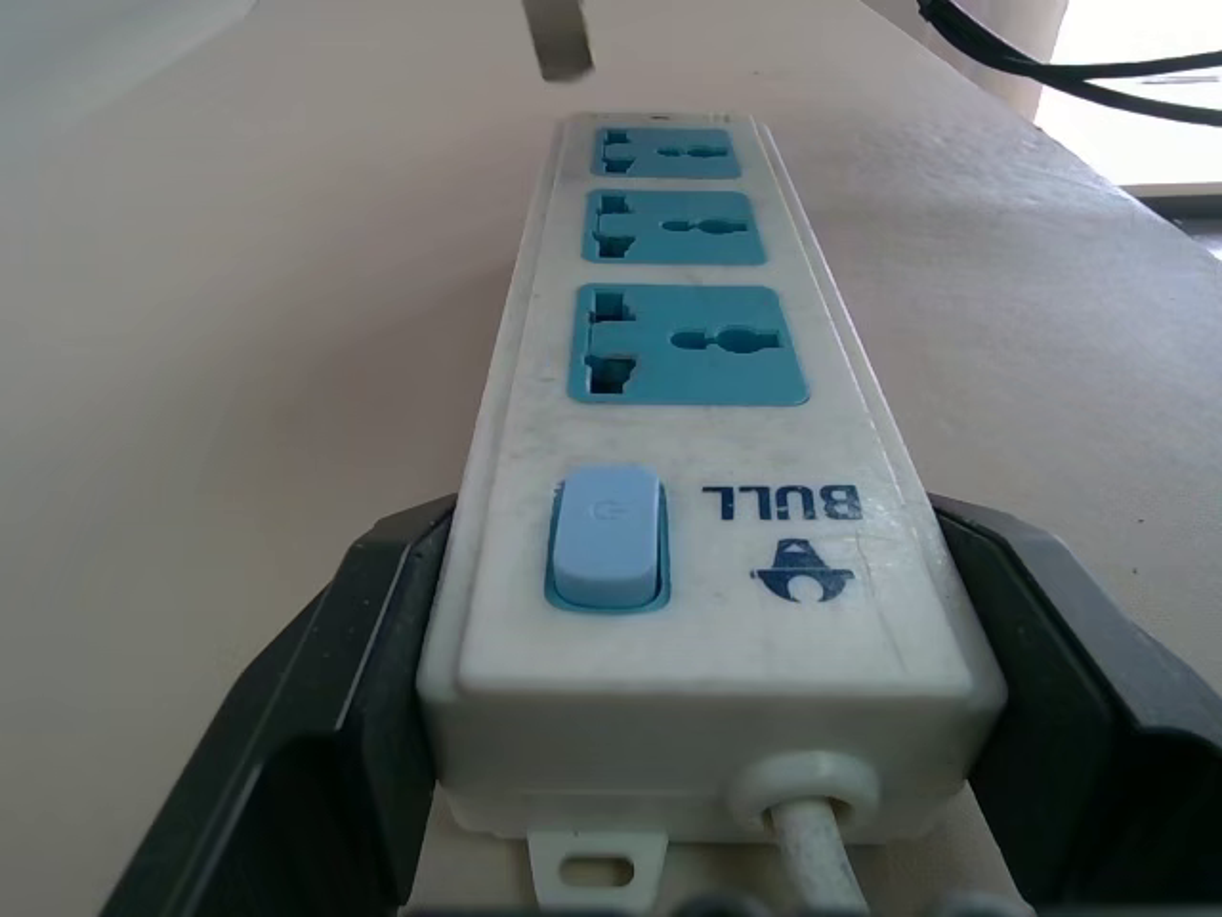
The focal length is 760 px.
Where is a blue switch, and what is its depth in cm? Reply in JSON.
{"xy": [608, 533], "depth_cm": 7.7}
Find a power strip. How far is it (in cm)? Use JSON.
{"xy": [701, 625], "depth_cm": 7.2}
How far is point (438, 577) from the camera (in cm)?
8.0
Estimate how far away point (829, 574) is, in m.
0.077
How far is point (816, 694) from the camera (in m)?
0.067
